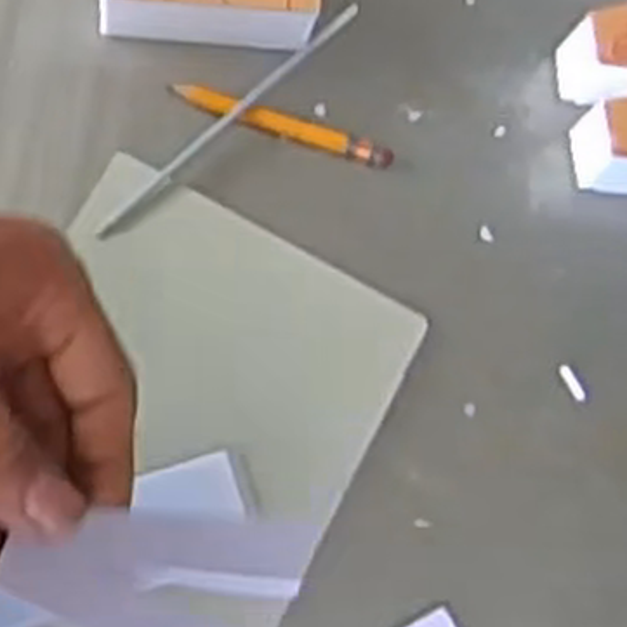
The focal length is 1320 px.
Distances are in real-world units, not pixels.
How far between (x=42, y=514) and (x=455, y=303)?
216mm

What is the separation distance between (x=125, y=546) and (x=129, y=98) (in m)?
0.21

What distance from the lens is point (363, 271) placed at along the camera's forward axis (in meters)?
0.52

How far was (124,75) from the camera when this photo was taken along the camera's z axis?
51.7 cm

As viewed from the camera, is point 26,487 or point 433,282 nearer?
point 26,487

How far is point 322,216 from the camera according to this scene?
51.9cm

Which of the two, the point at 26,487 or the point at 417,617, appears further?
the point at 417,617

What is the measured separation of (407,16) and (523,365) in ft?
0.48

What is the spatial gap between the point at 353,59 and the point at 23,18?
0.441 ft

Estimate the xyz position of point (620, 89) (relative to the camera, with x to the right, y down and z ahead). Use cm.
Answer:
(11.4, -8.4, 50.6)

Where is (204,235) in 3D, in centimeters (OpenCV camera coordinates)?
(-4.2, -3.0, 50.9)

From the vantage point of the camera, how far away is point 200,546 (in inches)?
14.41

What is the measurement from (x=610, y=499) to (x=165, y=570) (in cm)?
22.1

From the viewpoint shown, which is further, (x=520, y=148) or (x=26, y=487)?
(x=520, y=148)

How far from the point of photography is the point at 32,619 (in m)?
0.48

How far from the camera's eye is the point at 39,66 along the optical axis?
1.680 feet

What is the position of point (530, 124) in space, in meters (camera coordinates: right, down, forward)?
(0.087, -0.077, 0.544)

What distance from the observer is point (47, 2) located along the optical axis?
520mm

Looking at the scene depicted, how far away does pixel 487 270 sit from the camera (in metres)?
0.53

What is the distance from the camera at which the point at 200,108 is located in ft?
1.70

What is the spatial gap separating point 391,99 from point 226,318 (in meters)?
0.11
